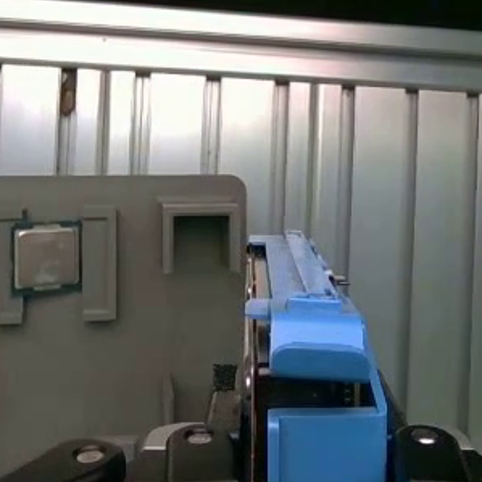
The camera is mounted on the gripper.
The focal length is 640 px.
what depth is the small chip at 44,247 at around 0.33 m
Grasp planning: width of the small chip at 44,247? around 0.03 m
